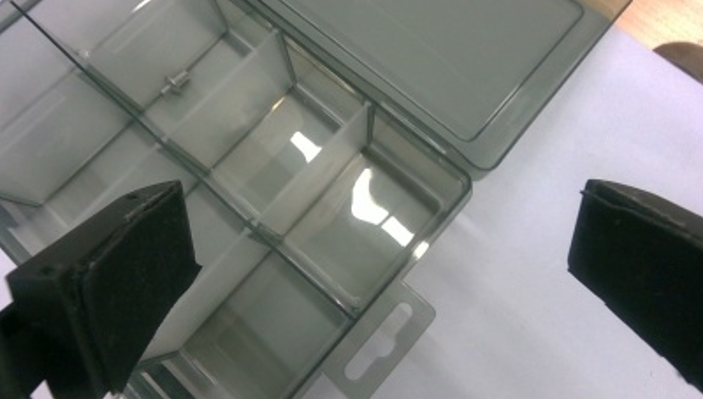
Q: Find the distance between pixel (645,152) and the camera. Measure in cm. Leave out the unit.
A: 18.0
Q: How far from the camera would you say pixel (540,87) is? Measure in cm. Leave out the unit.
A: 18.8
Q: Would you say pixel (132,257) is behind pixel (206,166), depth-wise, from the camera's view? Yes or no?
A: No
